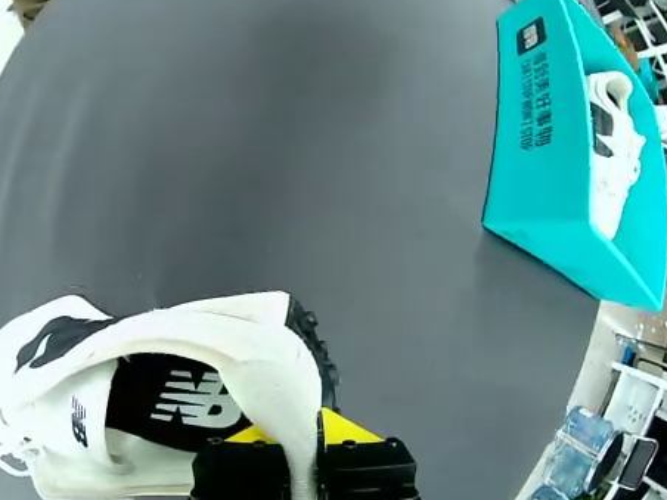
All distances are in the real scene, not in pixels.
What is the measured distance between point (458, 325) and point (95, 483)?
0.330 m

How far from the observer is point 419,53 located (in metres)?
0.299

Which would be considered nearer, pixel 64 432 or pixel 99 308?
pixel 64 432

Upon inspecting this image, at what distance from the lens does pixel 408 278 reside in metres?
0.290

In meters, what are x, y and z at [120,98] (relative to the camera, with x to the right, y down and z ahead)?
(-0.202, -0.161, 0.227)

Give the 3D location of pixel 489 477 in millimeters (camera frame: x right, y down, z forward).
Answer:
(249, 327, 332)

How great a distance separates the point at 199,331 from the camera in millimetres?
97

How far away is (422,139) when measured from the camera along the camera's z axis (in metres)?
0.295

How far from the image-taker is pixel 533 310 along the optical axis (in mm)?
333

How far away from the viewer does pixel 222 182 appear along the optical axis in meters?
0.251

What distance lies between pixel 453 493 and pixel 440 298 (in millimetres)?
299

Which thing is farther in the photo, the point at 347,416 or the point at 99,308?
the point at 347,416

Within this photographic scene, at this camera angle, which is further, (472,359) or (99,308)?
(472,359)

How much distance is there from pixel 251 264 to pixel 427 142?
8.29 inches

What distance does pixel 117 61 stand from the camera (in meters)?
0.224

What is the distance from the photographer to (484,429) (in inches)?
12.67

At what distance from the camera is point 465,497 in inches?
12.74

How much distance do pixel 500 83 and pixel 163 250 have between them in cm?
43.3

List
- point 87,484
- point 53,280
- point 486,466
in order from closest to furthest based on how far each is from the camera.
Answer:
point 87,484, point 53,280, point 486,466

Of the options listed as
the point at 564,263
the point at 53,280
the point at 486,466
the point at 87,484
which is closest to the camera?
the point at 87,484

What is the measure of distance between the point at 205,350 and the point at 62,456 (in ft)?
0.301

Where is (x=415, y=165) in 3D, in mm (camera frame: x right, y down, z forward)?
(81, -84, 292)

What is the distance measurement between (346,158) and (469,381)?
27.6cm
